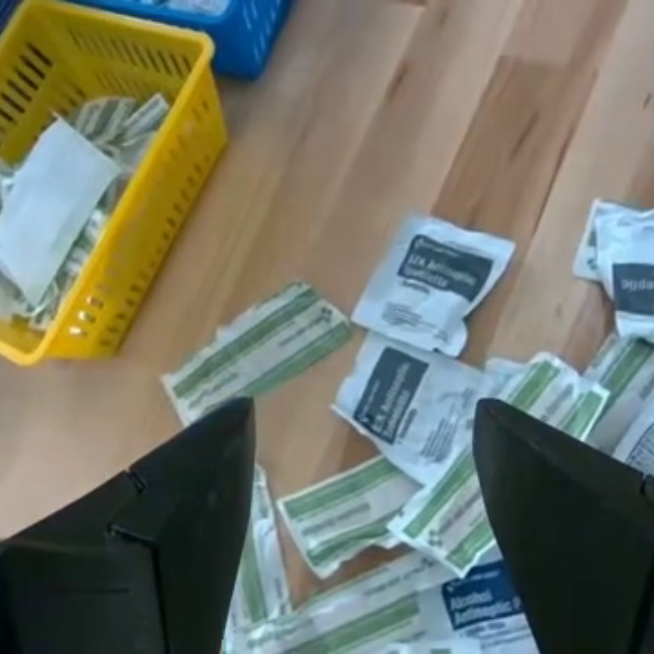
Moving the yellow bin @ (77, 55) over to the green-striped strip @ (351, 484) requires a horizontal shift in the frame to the right.
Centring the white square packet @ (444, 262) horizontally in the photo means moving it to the left.
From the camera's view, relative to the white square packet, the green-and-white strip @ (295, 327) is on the left.
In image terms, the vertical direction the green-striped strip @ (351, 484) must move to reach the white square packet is up.
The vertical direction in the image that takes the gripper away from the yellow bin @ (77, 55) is down.
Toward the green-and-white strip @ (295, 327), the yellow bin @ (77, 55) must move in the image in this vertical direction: down.
